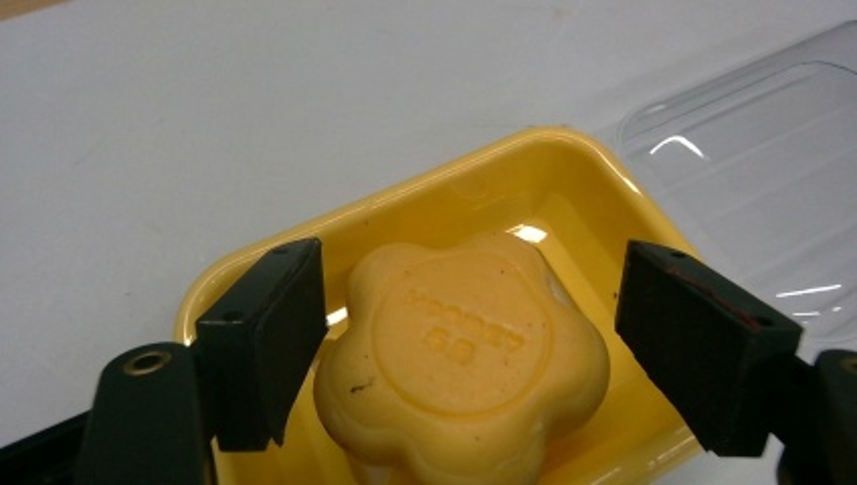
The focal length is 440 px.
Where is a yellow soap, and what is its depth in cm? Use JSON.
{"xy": [459, 354], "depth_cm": 9.3}
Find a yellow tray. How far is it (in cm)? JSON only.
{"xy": [475, 190], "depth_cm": 13.3}
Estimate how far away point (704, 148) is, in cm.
17.0
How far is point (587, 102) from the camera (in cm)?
18.3
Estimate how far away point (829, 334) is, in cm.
13.7
